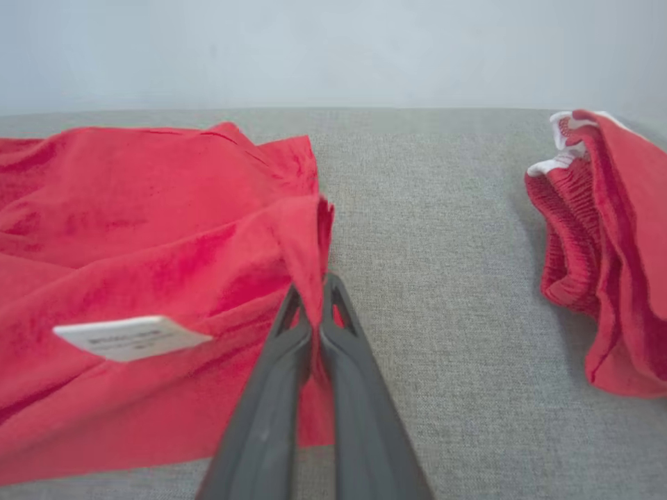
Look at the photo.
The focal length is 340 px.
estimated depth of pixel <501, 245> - 204 mm
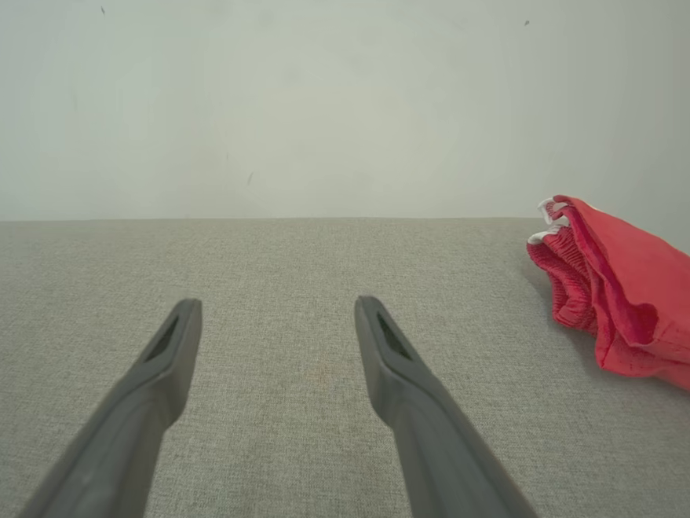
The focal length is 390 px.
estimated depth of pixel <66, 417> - 191 mm
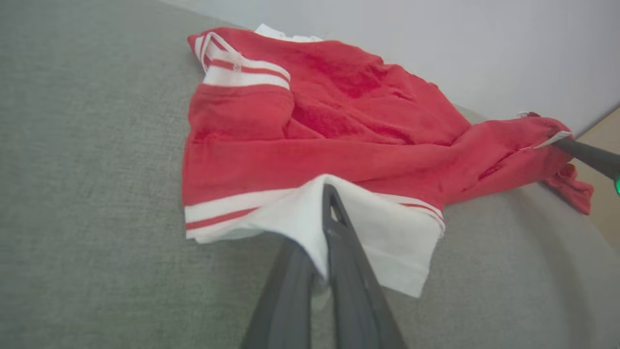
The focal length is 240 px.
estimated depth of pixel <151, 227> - 121 mm
